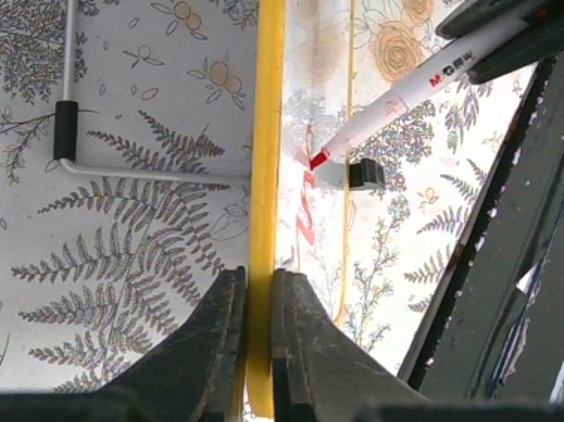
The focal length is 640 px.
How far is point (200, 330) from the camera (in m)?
0.100
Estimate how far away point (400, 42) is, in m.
0.408
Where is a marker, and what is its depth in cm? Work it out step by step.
Location: (476, 43)
Edge pixels: (308, 166), (512, 17)
Apparent span = √((512 - 308)² + (166 - 17)²) = 253 px
Real span ≈ 7.5 cm
Distance from the camera = focal length × real span / apparent span = 640 × 7.5 / 253 = 19.0 cm
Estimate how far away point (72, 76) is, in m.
0.298
